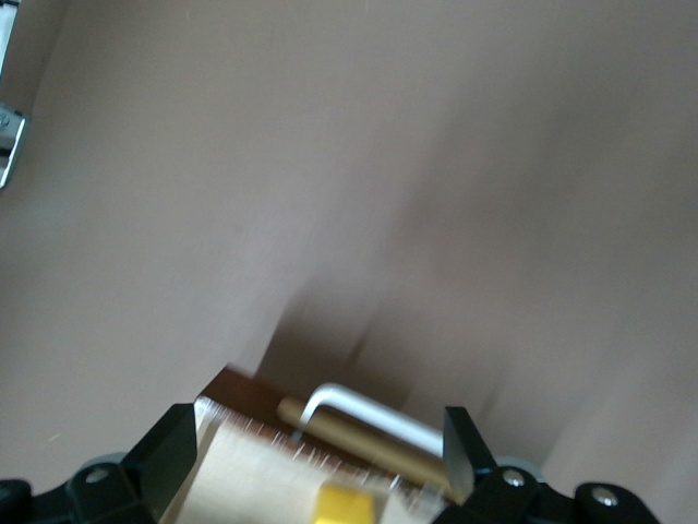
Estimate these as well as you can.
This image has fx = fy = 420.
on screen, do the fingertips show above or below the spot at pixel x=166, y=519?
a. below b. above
b. above
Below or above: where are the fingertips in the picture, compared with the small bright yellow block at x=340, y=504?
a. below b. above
b. above
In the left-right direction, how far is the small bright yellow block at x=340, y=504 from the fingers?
0.3 cm right.
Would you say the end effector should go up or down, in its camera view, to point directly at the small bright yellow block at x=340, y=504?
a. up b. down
b. down
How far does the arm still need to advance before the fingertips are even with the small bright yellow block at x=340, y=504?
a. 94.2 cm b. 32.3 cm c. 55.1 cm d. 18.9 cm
d. 18.9 cm
